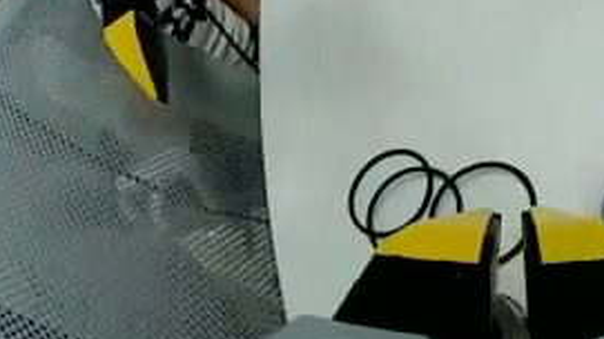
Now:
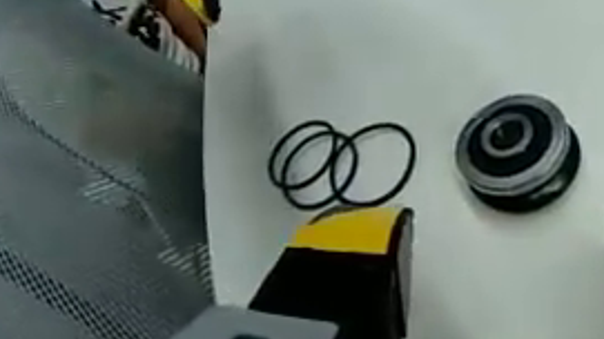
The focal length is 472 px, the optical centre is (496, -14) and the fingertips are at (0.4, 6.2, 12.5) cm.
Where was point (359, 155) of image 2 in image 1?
[463, 199]
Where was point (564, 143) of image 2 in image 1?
out of view
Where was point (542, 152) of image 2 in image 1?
out of view
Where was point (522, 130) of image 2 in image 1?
out of view
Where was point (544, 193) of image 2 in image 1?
out of view
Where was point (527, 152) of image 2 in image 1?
out of view
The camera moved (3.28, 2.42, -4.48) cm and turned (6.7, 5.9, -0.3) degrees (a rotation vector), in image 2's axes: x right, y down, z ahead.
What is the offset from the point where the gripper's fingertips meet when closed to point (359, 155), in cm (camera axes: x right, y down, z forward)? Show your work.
In image 1: (463, 199)
Lens distortion: large, but it mostly cancels out here
With the camera's turn undone = (463, 199) rotated by (-6.7, -5.9, 0.3) degrees = (408, 273)
Shift in y = 273 - 155 = 118 px
Pixels from centre = 273 - (-14) = 287 px
Depth = (focal length * move down - pixels from centre * move ahead) / shift = (472 * 2.42 - 287 * (-4.48)) / 118 = (1142.24 - (-1285.76)) / 118 = 2428 / 118 = 20.6 cm
Right of the camera ≈ -6.4 cm
Down from the camera ≈ 8.0 cm
From the fingertips = (right, down, depth) - fingertips = (-6.4, 8.0, 20.6) - (0.4, 6.2, 12.5) = (-6.8, 1.8, 8.1) cm
Would closing now pinch that exact spot? no
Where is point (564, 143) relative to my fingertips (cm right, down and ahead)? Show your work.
In image 1: out of view, so can't triangulate
Estimated depth ≈ 15.2 cm
Right of the camera ≈ 2.3 cm
Down from the camera ≈ 5.3 cm
From the fingertips = (right, down, depth) - fingertips = (2.3, 5.3, 15.2) - (0.4, 6.2, 12.5) = (1.9, -0.9, 2.7) cm
Would closing now pinch that exact spot? no
